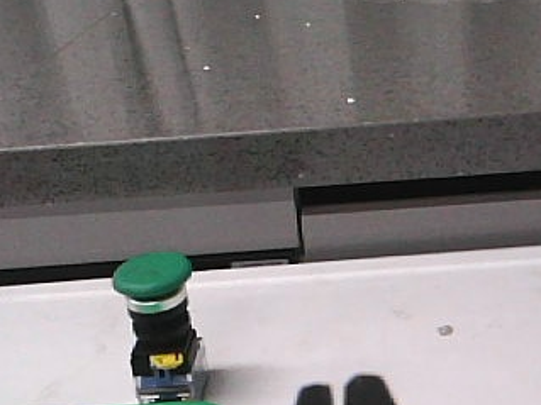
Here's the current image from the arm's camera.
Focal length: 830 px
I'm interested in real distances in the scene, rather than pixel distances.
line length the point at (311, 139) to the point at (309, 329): 117 mm
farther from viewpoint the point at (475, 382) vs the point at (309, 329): The point at (309, 329)
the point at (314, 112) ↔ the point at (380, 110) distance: 43 mm
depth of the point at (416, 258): 549 mm
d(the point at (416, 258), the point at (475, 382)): 137 mm
